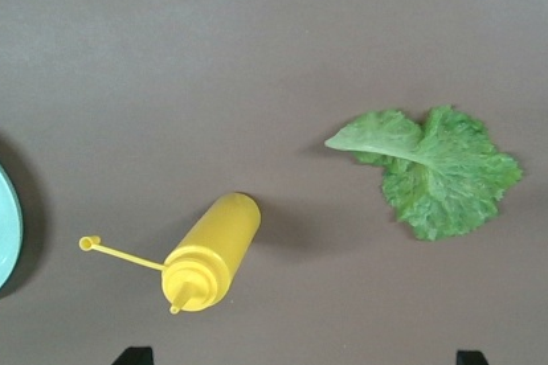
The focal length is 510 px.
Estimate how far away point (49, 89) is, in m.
0.463
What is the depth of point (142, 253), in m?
0.499
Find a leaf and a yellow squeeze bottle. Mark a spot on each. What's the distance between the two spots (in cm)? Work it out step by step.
Leaf: pixel (448, 176), depth ≈ 45.3 cm
Yellow squeeze bottle: pixel (197, 273), depth ≈ 34.2 cm
Gap across the image ≈ 20.0 cm
Depth gap = 45.3 - 34.2 = 11.1 cm
Total distance = √(gap across the image² + depth gap²) = √(20.0² + 11.1²) = 22.9 cm
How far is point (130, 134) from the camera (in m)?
0.471
